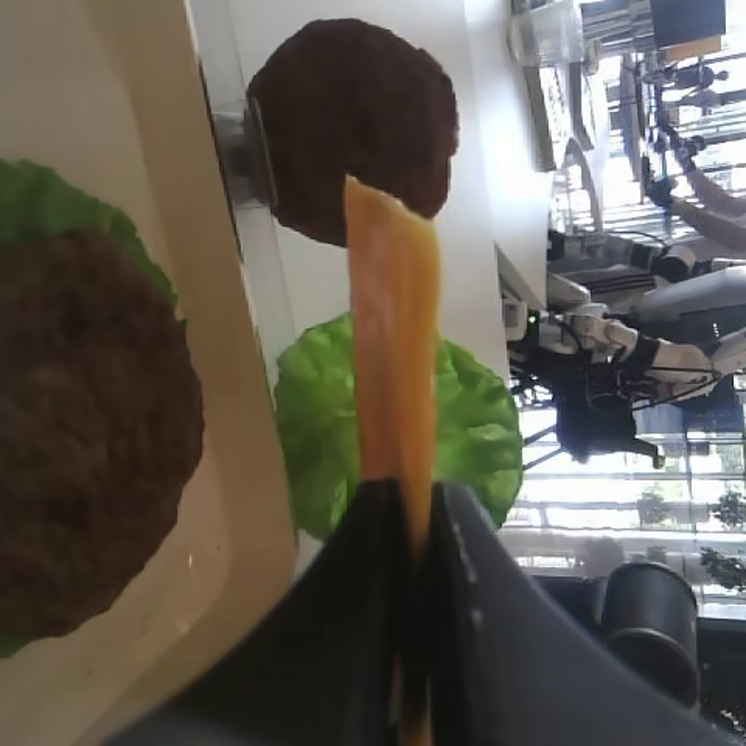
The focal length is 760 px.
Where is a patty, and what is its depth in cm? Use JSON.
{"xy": [55, 395], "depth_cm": 17.0}
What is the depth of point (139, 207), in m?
0.26
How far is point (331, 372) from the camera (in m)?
0.33
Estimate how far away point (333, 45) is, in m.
0.29
